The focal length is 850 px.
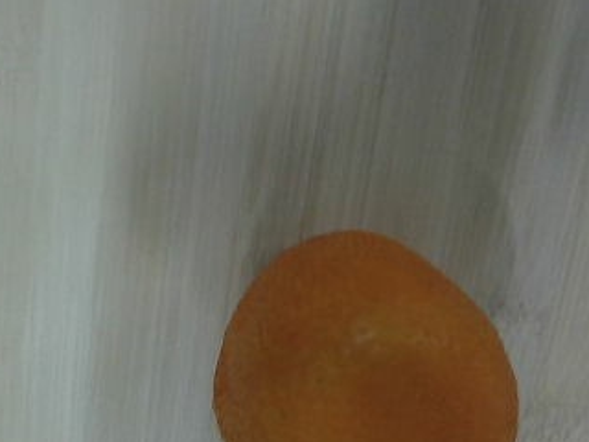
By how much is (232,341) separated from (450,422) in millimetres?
57

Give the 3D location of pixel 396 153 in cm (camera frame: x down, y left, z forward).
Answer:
(-1.9, -2.9, 24.2)

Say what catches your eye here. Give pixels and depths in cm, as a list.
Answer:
- cutting board [111,115]: 23.3 cm
- orange [363,389]: 18.7 cm

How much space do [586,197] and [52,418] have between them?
0.563 ft

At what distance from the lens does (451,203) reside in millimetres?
248

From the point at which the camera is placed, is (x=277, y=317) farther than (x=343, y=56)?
No

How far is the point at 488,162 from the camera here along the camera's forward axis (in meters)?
0.245

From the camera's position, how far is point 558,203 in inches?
9.86

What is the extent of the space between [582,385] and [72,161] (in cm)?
16.8

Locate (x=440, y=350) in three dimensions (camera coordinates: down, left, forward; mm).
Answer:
(29, -32, 192)

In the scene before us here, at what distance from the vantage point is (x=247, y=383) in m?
0.200

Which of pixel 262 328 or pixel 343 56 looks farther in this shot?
pixel 343 56

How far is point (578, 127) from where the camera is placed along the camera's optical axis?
0.244m

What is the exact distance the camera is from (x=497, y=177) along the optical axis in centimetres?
24.7

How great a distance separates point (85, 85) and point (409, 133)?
9.1cm

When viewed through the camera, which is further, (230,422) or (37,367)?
(37,367)

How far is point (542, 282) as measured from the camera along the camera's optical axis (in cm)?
25.7

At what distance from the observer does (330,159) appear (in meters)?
0.241
